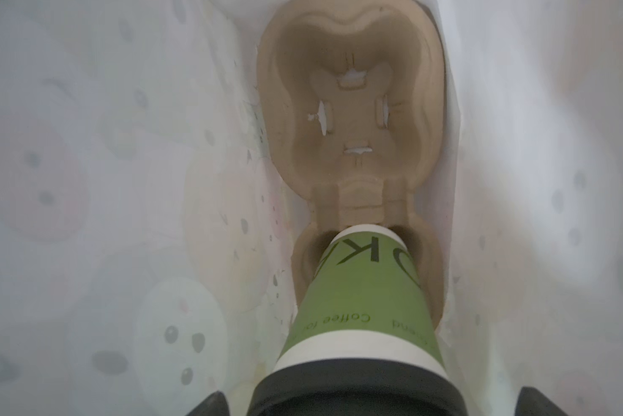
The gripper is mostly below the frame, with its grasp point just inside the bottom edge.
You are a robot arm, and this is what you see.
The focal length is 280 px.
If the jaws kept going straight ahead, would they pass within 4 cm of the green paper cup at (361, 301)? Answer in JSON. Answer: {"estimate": true}
